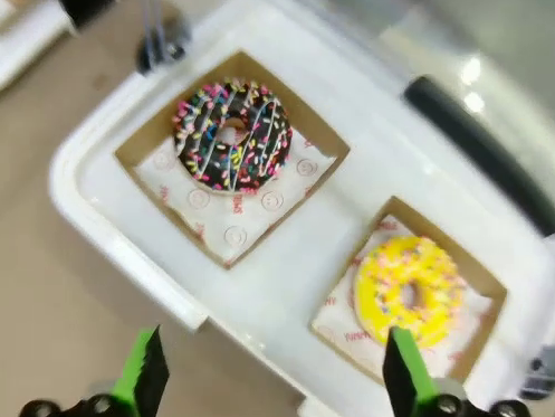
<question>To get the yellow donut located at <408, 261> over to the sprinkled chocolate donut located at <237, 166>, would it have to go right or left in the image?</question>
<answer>Left.</answer>
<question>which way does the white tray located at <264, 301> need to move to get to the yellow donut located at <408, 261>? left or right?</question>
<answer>Right.</answer>
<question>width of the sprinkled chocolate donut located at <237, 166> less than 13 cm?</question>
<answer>Yes.</answer>
